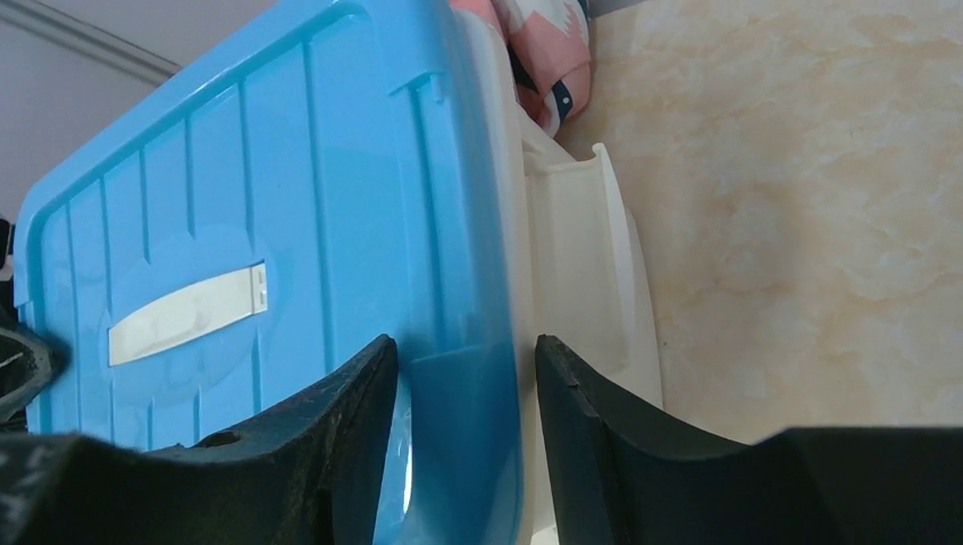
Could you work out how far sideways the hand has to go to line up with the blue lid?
6.6 cm left
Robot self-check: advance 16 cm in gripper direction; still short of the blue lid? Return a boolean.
false
